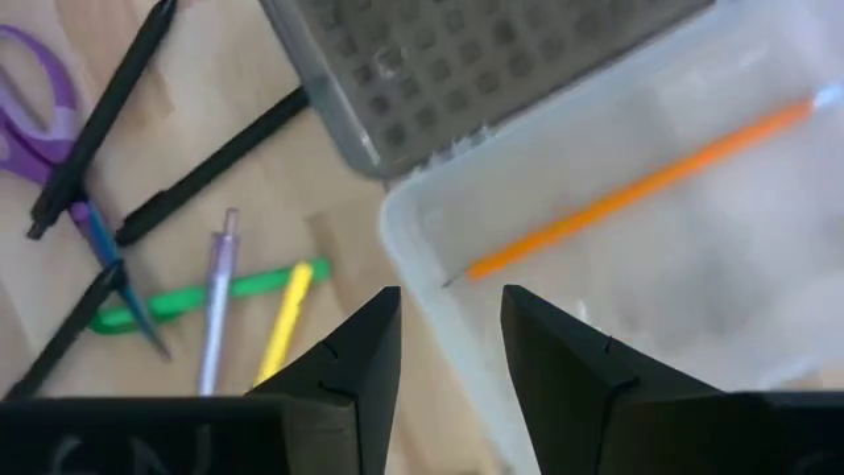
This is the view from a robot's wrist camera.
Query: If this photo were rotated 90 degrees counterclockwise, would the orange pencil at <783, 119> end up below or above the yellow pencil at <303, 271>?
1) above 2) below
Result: 1)
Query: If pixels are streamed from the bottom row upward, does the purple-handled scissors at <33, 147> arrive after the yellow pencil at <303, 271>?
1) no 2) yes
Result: 2)
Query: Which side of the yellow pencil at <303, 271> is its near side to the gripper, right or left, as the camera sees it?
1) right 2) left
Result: 1)
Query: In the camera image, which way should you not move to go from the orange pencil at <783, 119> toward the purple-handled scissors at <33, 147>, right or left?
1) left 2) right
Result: 2)
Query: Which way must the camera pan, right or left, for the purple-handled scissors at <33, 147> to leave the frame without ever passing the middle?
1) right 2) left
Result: 1)
